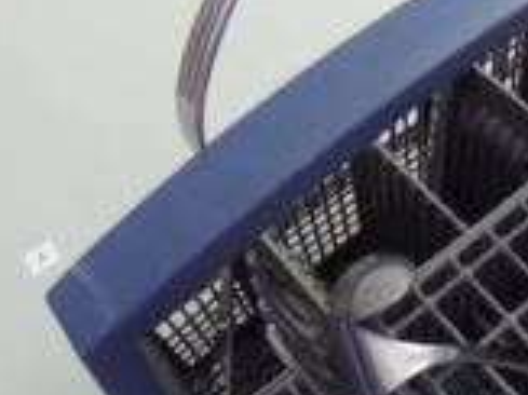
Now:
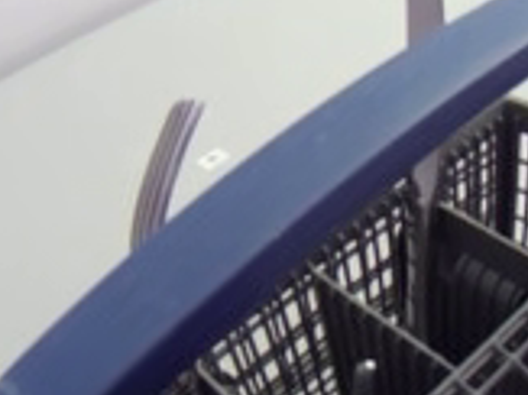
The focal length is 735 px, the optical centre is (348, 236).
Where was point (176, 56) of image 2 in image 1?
out of view
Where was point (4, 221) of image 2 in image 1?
[44, 25]
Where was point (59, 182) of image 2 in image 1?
out of view
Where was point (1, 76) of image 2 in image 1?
out of view
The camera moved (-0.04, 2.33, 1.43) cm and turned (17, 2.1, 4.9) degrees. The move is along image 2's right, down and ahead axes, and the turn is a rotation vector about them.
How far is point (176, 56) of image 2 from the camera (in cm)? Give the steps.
Match in image 1: out of view, so can't triangulate
Depth by eye ~ 57.6 cm
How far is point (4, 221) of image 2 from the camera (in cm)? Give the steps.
Match in image 1: (44, 25)
Lens distortion: too large to triangulate
Depth by eye ~ 45.3 cm
